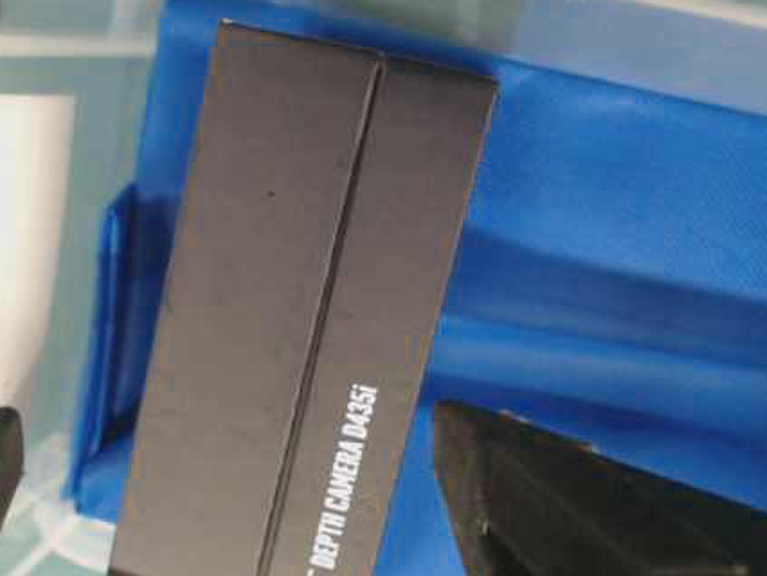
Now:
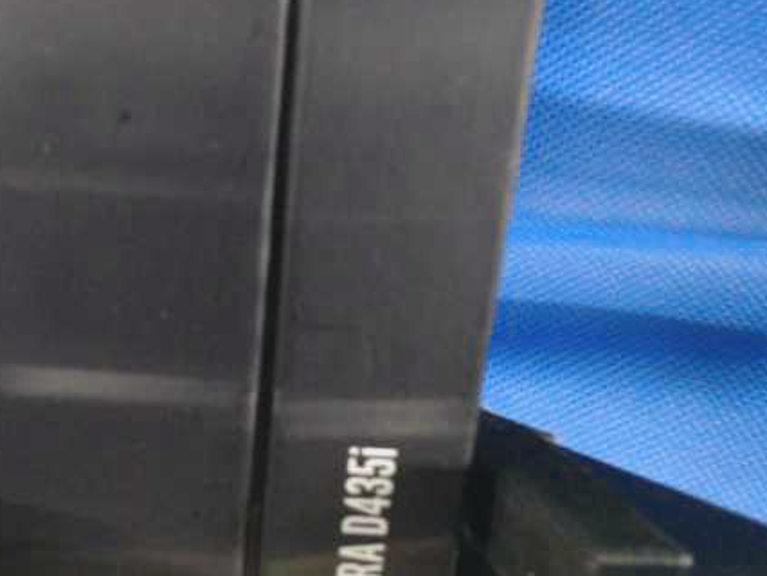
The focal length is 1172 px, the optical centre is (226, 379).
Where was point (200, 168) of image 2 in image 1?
[311, 237]
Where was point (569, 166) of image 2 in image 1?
[506, 285]
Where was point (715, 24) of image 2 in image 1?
[590, 205]
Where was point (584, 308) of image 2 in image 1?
[515, 377]
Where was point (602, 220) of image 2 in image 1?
[526, 320]
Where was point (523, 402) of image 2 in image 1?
hidden
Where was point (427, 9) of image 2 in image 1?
[422, 171]
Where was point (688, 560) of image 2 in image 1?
on the gripper
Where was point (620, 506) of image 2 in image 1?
on the gripper
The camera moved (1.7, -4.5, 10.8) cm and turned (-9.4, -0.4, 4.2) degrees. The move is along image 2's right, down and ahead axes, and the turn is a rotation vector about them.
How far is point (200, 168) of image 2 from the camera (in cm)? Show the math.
Same point in image 1: (311, 237)
Lens distortion: small
With the camera's turn undone = (311, 237) rotated by (9.4, 0.4, -4.2) degrees = (304, 30)
Parallax in y = 30 - 168 = -138 px
Pixels from centre = 30 - 379 = -349 px
Depth = (focal length · move down - pixels from centre · move ahead) / parallax = (1172 · (-4.5) - (-349) · 10.8) / (-138) = (-5274 - (-3769.2)) / (-138) = -1504.8 / (-138) = 10.9 cm
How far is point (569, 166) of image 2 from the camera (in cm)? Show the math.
Same point in image 1: (506, 285)
Lens distortion: small
With the camera's turn undone = (506, 285) rotated by (9.4, 0.4, -4.2) degrees = (508, 65)
Parallax in y = 65 - 166 = -101 px
Pixels from centre = 65 - 379 = -314 px
Depth = (focal length · move down - pixels from centre · move ahead) / parallax = (1172 · (-4.5) - (-314) · 10.8) / (-101) = (-5274 - (-3391.2)) / (-101) = -1882.8 / (-101) = 18.6 cm
